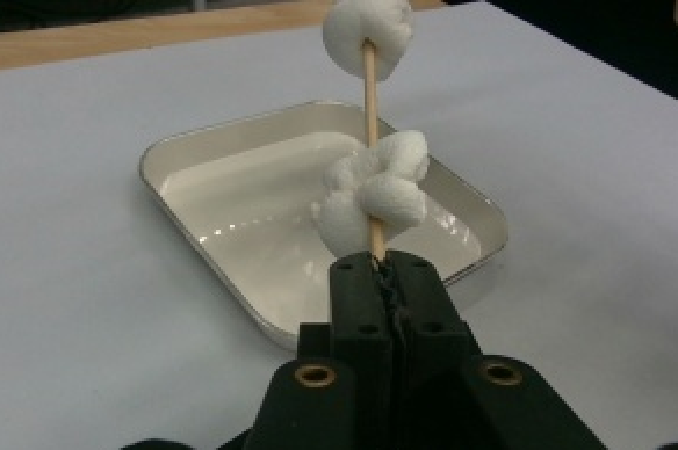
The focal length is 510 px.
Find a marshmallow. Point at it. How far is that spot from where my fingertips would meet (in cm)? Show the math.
Where the fingertips would meet: at (374, 287), depth: about 11.2 cm
Marshmallow: at (381, 26), depth: about 16.4 cm
Ahead = object depth - fingertip depth = 16.4 - 11.2 = 5.2 cm
Right of the fingertips: about 0.7 cm
Down from the fingertips: about -8.4 cm
Straight-line distance = sqrt(ahead^2 + right^2 + down^2) = sqrt(5.2^2 + 0.7^2 + (-8.4)^2) = 9.9 cm
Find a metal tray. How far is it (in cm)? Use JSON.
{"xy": [233, 175], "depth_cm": 27.8}
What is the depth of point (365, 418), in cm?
8.0
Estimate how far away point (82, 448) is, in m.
0.169
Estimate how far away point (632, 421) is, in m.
0.214
